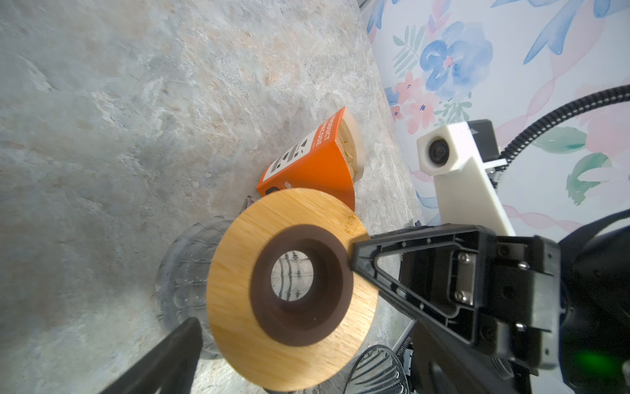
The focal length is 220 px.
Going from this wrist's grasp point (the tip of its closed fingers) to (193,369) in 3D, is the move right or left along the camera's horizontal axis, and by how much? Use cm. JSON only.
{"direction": "left", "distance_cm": 4.6}

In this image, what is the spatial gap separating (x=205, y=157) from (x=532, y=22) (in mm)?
626

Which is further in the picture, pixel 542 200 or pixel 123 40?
pixel 542 200

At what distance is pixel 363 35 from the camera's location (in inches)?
22.10

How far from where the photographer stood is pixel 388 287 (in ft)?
0.437

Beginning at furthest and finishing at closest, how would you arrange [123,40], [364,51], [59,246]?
[364,51] > [123,40] > [59,246]

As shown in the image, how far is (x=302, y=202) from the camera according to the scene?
12.7 cm

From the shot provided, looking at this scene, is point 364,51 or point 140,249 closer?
point 140,249

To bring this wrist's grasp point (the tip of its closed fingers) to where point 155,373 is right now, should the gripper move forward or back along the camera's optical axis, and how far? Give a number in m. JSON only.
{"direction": "back", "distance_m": 0.028}

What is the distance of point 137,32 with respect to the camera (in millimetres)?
212

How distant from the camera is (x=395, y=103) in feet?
2.042

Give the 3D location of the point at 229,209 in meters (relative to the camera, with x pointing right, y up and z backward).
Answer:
(-0.085, -0.008, -0.233)

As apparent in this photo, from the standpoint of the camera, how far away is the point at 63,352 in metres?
0.140

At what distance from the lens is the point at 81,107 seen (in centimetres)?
17.3

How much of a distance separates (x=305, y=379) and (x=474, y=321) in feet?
0.328

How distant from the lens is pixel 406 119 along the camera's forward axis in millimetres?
609

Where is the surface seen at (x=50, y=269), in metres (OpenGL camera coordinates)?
(-0.171, -0.041, -0.145)

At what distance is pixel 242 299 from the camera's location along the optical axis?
11.2 centimetres

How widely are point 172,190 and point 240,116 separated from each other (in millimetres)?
116

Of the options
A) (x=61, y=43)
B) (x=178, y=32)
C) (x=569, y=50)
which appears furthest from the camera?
(x=569, y=50)

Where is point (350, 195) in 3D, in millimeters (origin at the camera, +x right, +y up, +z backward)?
(38, 5, -205)

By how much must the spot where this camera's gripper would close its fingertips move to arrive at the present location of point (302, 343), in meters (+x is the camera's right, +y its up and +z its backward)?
(-0.003, -0.020, -0.024)

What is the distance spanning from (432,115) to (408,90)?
0.094 meters

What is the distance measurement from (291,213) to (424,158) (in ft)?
0.400

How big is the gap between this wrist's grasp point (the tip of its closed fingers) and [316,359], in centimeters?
3.8

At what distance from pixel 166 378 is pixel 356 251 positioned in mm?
98
